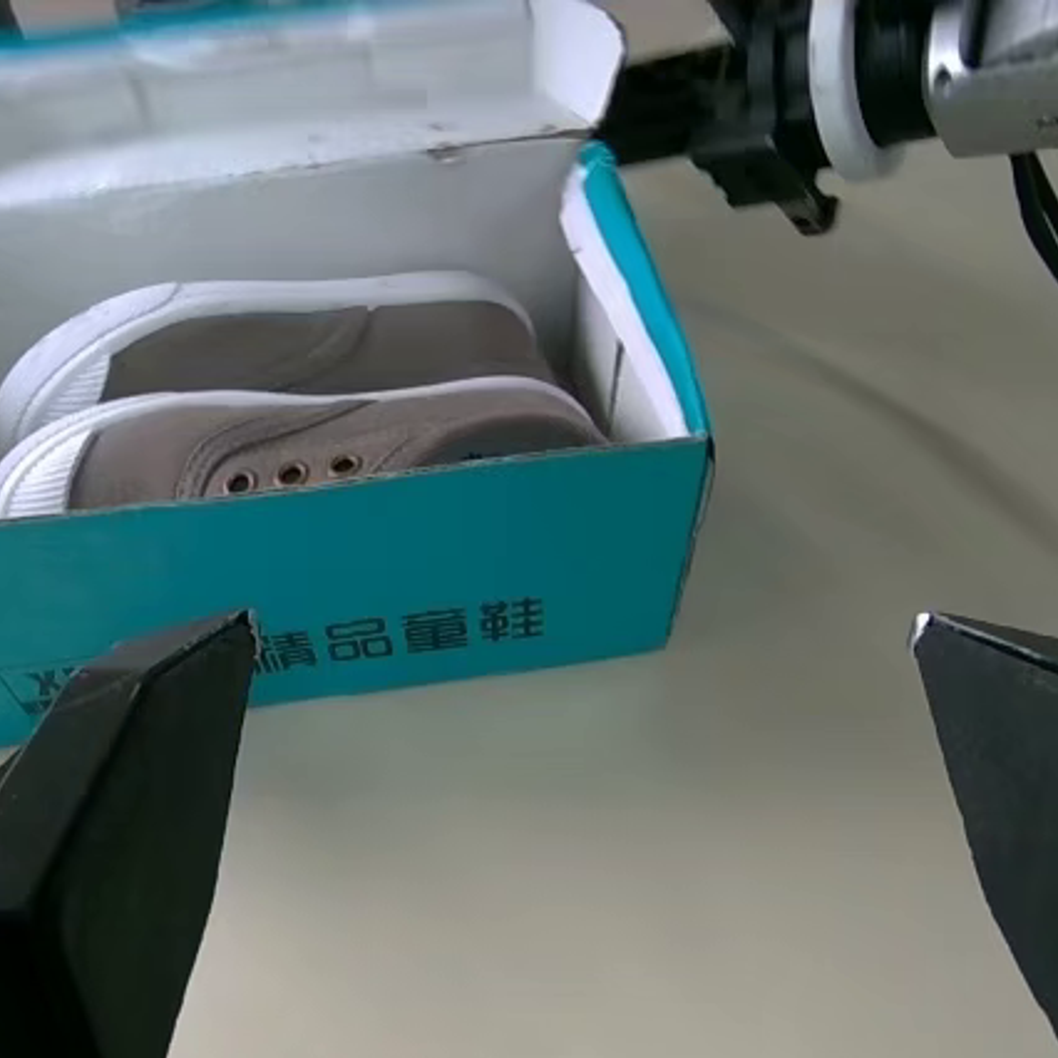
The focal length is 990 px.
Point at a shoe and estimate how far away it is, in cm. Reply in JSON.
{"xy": [403, 329], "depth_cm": 25.2}
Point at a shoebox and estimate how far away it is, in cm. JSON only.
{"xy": [36, 180], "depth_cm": 25.9}
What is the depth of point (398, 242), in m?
0.273
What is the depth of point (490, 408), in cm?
22.3
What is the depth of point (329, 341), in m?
0.250
